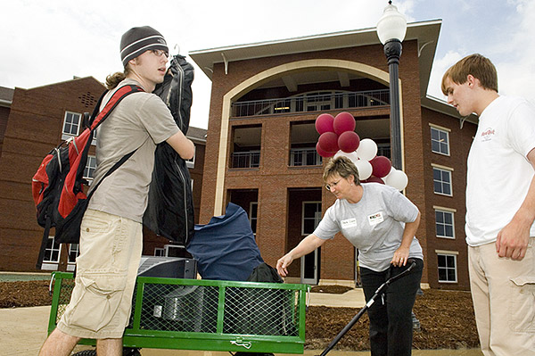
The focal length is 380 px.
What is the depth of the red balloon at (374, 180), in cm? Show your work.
Edge pixels: (361, 181), (384, 182)
True size ≈ 36.4 cm
Apparent size = √((384 − 361)² + (182 − 181)²) = 23 px
Distance = focal length × true size ÷ apparent size = 380 × 36.4 ÷ 23 = 601.4 cm
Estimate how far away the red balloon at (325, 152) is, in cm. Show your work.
Edge pixels: (315, 146), (334, 155)
True size ≈ 37.2 cm
Apparent size = √((334 − 315)² + (155 − 146)²) = 21 px
Distance = focal length × true size ÷ apparent size = 380 × 37.2 ÷ 21 = 673.1 cm
